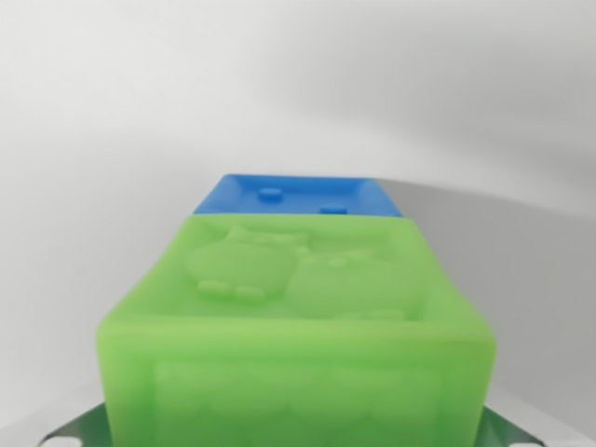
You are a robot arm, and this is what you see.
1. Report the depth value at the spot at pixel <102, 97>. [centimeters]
15.4 cm.
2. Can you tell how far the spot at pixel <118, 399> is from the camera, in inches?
2.8 in.
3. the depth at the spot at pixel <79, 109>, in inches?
6.1 in.
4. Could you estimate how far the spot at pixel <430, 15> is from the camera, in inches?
5.7 in.
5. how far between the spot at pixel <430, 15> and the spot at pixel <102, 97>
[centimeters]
10.7 cm.
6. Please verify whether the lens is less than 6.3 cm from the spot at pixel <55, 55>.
No.
